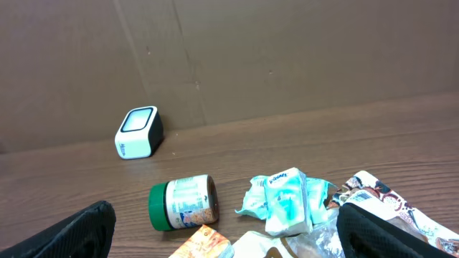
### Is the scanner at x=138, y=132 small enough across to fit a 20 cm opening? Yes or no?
Yes

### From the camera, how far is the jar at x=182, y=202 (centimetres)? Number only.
30

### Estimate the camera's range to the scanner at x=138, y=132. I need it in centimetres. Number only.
54

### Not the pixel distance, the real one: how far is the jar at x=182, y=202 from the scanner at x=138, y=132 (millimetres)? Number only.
298

